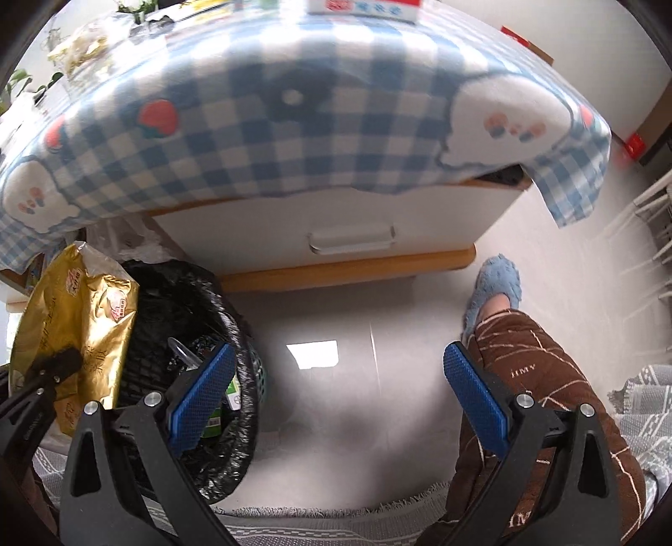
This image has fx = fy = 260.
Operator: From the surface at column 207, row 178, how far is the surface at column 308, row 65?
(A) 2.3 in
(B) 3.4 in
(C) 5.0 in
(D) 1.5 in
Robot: (B) 3.4 in
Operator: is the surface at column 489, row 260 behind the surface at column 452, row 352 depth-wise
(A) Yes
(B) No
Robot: (A) Yes
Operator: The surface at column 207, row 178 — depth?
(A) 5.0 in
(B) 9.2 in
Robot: (A) 5.0 in
